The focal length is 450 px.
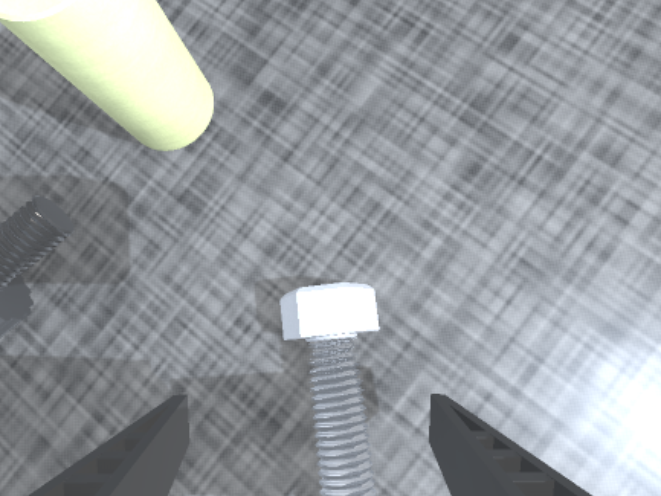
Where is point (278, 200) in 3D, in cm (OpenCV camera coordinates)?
(-1.9, -1.6, 15.6)

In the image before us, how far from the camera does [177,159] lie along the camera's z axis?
0.163 m

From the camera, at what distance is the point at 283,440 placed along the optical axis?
139 mm

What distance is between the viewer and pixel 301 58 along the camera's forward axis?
166 millimetres

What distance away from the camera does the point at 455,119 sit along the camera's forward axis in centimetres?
15.6

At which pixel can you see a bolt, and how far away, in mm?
(338, 405), 123 mm

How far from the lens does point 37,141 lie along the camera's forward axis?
0.170 m

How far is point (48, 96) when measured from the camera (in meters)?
0.173

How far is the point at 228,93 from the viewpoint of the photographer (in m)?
0.166

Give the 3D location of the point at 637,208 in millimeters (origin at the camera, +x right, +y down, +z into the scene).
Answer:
(95, -12, 145)

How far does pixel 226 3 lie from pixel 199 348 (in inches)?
5.08

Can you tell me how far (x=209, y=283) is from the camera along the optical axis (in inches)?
5.98

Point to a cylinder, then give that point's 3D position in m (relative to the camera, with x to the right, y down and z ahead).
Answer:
(90,19), at (-0.055, -0.052, 0.102)
